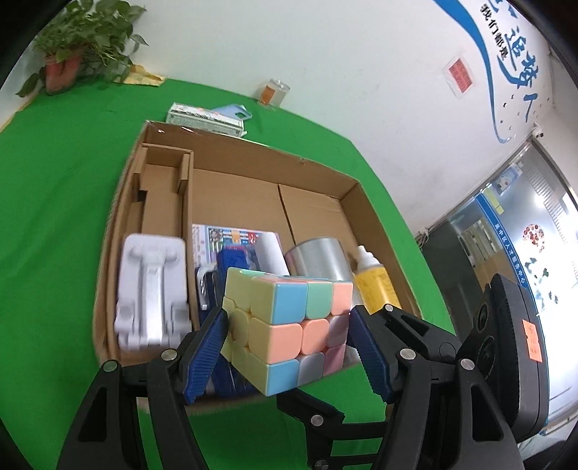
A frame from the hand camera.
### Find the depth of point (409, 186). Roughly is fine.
Around 1.49 m.

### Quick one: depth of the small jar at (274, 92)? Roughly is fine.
Around 0.63 m.

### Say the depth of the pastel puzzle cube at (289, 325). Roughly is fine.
Around 0.10 m.

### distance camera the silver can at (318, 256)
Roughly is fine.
Around 0.28 m.

